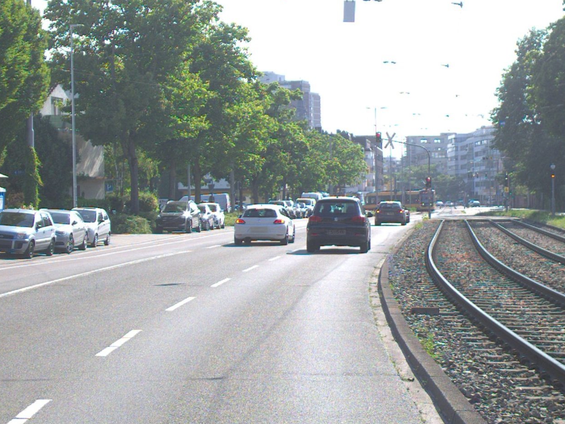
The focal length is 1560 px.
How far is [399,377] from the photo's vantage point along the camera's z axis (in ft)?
43.2

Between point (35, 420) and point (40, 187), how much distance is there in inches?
2267

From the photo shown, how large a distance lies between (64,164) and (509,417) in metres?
67.7

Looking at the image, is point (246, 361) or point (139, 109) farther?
point (139, 109)

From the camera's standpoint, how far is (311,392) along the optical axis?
12167 mm

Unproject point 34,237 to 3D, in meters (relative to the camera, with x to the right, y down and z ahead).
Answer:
(-7.95, 0.81, 49.97)

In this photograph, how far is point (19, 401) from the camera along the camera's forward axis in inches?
450

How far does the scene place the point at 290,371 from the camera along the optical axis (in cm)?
1347

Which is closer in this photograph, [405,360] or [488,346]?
[405,360]

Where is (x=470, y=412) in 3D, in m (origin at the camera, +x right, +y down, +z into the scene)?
(1.29, 1.36, 10.68)

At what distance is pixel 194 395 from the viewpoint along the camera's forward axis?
469 inches

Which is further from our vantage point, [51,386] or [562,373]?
[562,373]

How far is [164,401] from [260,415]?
3.20ft

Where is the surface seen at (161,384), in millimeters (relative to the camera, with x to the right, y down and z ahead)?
(-981, 1394, 12679)

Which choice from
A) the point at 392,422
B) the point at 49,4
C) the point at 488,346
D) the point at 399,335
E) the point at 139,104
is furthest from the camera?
the point at 139,104

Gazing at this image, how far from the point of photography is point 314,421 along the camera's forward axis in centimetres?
1056

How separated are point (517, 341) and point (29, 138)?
205 feet

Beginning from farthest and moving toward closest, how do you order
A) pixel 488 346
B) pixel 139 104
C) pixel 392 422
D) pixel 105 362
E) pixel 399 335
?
pixel 139 104 > pixel 399 335 > pixel 488 346 > pixel 105 362 > pixel 392 422

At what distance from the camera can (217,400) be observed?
11631mm

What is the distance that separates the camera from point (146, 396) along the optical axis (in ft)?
39.0

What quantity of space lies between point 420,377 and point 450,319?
603 cm

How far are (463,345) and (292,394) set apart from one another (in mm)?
4358

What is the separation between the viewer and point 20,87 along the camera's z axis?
56400mm
